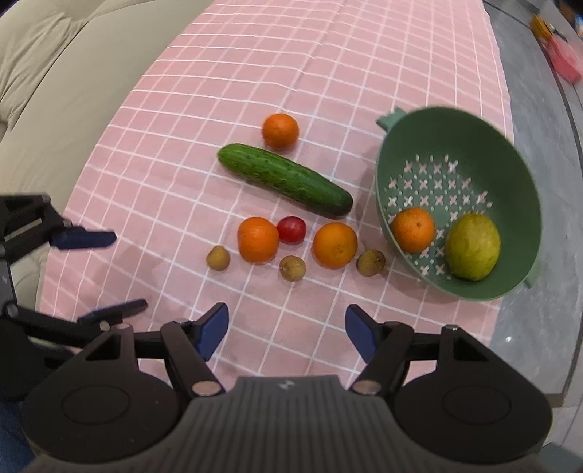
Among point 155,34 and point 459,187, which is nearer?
point 459,187

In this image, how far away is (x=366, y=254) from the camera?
0.261 meters

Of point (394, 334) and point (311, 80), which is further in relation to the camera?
point (311, 80)

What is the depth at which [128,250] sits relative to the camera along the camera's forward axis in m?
0.307

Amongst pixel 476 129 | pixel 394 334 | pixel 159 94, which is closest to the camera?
pixel 394 334

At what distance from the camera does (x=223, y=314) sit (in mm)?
126

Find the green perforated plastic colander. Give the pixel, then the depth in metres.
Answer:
(509,153), 0.210 metres

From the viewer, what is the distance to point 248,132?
0.318 m

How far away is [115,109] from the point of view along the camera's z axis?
0.365m

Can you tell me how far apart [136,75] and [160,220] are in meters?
0.317

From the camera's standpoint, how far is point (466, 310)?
10.09 inches

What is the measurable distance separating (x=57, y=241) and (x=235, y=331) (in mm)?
197

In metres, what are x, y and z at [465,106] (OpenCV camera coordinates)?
(0.266, -0.207, 0.301)

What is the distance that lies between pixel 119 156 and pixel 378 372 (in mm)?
421

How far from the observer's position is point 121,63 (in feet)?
1.266

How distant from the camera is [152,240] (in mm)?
306

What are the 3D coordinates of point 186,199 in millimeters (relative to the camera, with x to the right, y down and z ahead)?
(-120, -55, 310)

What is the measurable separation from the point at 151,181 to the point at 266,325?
0.766 feet
